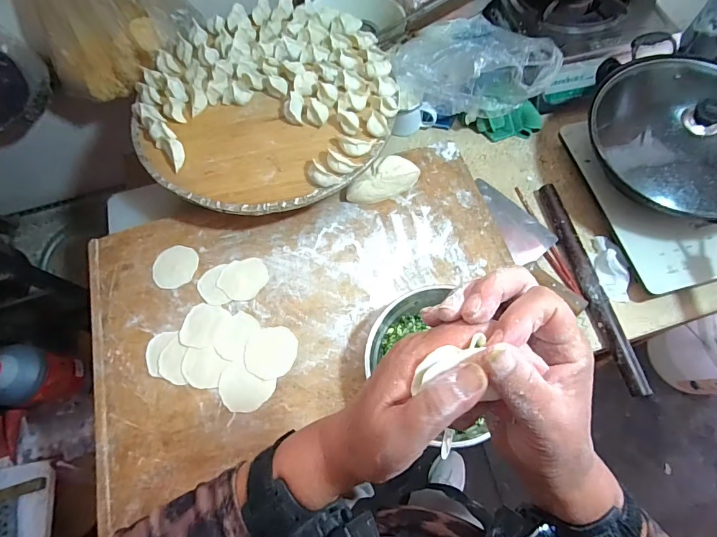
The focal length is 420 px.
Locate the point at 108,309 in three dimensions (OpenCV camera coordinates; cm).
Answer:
(-39.9, 6.7, 69.7)

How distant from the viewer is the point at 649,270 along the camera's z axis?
2.065ft

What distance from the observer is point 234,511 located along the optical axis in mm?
274

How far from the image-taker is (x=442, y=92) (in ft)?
2.504

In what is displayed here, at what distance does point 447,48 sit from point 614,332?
1.919ft

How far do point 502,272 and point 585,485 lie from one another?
0.475 feet

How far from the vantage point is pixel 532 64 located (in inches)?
29.50

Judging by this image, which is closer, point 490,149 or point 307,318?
point 307,318

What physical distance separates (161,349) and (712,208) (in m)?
0.848

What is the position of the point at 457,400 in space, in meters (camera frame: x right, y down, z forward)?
(0.050, 0.066, 0.204)

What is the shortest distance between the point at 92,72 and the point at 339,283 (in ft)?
2.160

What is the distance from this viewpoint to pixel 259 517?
266 mm

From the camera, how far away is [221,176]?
0.686 metres

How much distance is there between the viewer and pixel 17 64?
2.661 feet

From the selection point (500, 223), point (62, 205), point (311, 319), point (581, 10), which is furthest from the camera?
point (62, 205)

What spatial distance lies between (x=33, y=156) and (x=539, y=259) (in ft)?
4.160

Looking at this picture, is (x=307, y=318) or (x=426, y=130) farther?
(x=426, y=130)

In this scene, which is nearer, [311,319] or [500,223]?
[311,319]

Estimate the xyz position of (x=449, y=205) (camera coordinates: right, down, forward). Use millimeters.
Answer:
(161, -111, 721)

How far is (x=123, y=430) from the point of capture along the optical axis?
0.620m

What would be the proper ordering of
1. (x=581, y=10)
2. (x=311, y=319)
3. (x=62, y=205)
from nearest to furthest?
(x=311, y=319) → (x=581, y=10) → (x=62, y=205)

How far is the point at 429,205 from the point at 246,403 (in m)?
0.435

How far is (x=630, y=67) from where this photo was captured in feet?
2.296
